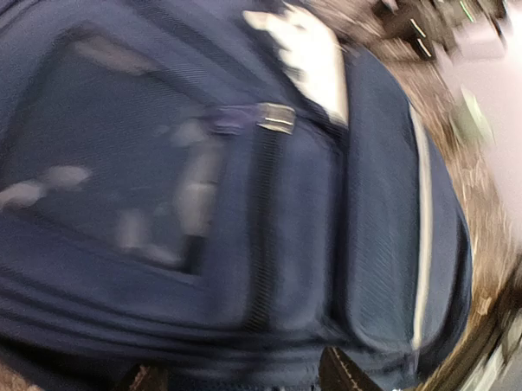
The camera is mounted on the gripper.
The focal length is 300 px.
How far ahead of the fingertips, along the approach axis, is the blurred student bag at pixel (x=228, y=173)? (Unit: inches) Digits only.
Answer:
2.6
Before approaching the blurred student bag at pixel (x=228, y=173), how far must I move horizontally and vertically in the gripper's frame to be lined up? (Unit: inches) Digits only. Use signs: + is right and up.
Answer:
-0.3, 1.9
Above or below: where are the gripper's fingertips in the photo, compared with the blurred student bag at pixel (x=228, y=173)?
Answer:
below
